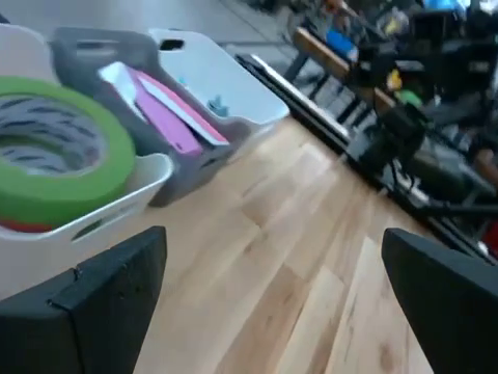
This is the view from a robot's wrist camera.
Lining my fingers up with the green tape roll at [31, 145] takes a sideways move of 19.1 centimetres to the left.
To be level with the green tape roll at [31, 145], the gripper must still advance 17.9 centimetres.
